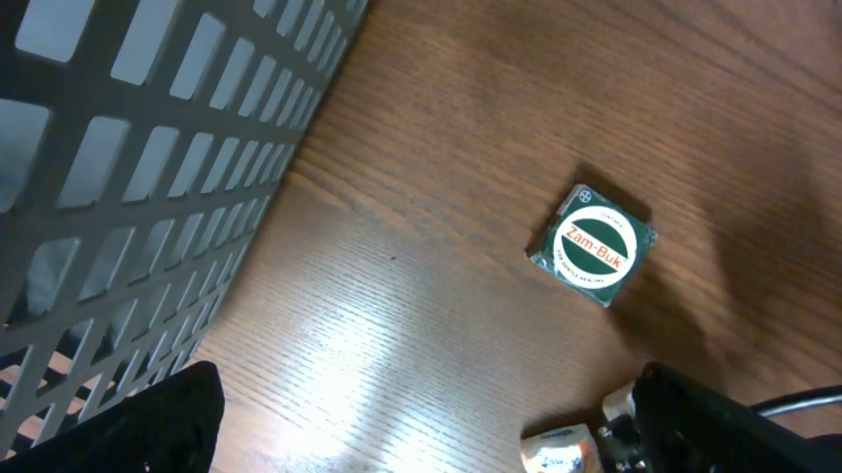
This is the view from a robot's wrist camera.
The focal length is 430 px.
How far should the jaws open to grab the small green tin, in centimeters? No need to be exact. I'd estimate 6 cm.
